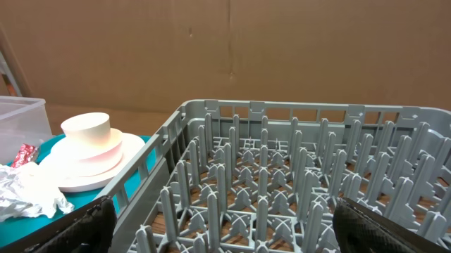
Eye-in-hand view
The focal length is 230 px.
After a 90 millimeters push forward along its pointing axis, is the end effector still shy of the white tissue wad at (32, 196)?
yes
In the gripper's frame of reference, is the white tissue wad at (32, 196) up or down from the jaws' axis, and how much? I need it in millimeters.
Go 157 millimeters down.
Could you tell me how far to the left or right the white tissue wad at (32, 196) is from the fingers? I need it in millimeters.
277 millimeters left, roughly.
